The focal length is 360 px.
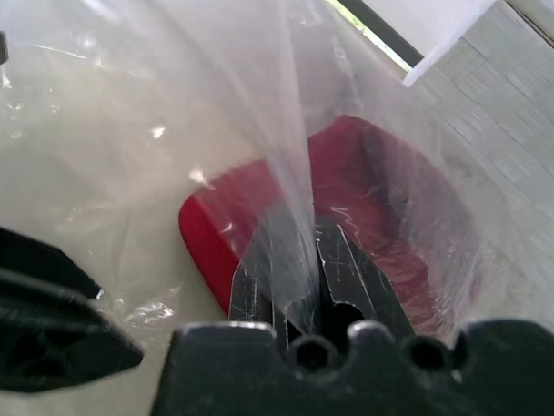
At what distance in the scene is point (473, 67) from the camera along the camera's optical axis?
0.242 metres

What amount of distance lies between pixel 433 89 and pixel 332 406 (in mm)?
260

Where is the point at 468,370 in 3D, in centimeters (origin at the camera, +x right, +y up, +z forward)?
(2.7, -2.3, 5.1)

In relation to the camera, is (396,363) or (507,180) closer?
(396,363)

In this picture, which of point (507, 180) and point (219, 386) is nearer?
point (219, 386)

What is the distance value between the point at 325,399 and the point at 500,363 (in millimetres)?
25

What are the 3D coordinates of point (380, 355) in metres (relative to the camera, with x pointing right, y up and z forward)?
(0.016, -0.023, 0.055)

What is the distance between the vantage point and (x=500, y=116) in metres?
0.250

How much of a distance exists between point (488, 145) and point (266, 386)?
270 millimetres

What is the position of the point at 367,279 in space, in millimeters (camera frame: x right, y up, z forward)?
(17, -14, 69)

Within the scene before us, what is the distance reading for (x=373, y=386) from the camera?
0.050 metres

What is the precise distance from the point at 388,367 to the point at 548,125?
0.264 m

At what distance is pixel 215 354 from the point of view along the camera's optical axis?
0.175 ft

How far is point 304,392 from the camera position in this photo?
0.048 m

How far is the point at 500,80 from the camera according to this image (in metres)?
0.240

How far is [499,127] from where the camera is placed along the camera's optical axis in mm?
253

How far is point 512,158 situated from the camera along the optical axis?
25.8 centimetres

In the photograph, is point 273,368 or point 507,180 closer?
point 273,368

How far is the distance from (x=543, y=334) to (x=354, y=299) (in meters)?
0.029

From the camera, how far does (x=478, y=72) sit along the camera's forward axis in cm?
24.2

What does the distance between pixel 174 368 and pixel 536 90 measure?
0.919ft
